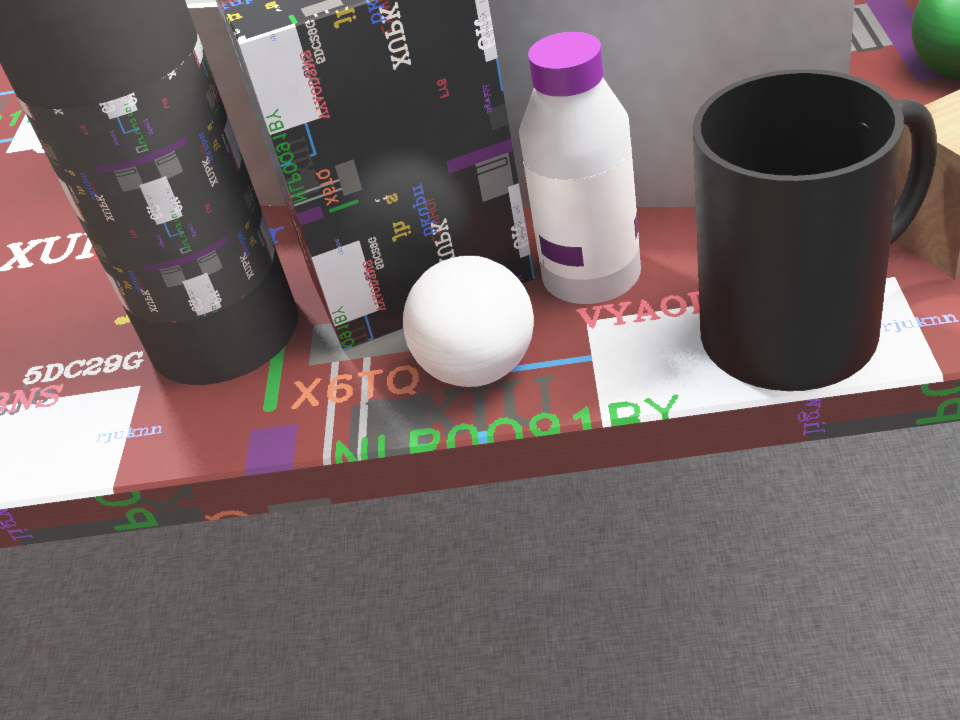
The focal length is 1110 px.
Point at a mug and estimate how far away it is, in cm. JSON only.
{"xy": [802, 232], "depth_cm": 40.4}
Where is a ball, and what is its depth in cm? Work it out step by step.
Position in the image: (468, 321)
Edge pixels: (403, 321), (533, 321)
Size in pixels = 533 - 403 = 130 px
True size ≈ 5.5 cm
Depth = focal length · true size / size in pixels = 1110 · 5.5 / 130 = 47.0 cm
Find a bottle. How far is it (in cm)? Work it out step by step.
Position in the image: (579, 173)
Edge pixels: (564, 32), (591, 303)
Size in pixels = √((591 - 564)² + (303 - 32)²) = 272 px
True size ≈ 12.4 cm
Depth = focal length · true size / size in pixels = 1110 · 12.4 / 272 = 50.6 cm
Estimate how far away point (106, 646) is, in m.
1.462
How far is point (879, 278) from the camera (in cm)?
43.6
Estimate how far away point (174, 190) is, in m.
0.454
